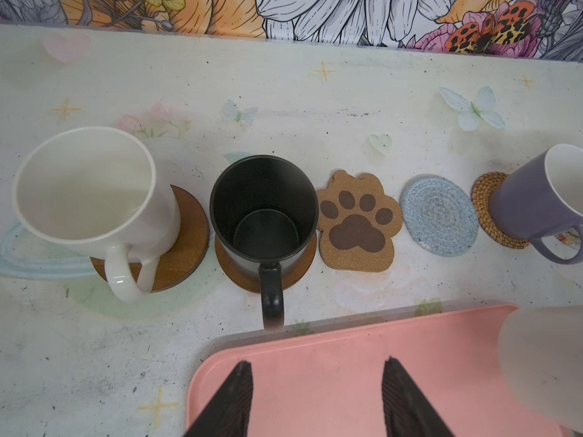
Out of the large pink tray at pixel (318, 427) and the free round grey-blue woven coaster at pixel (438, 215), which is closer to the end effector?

the large pink tray

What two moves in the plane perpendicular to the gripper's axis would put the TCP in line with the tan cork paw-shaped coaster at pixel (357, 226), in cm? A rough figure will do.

4 cm to the right and 5 cm down

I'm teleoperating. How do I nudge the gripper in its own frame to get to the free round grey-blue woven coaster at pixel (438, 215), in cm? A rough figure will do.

15 cm to the right, 5 cm down and 25 cm forward

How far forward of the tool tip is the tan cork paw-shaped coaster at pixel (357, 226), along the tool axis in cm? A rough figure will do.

22 cm

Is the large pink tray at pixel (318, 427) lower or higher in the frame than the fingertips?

lower

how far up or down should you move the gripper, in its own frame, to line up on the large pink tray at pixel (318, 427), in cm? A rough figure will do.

18 cm down

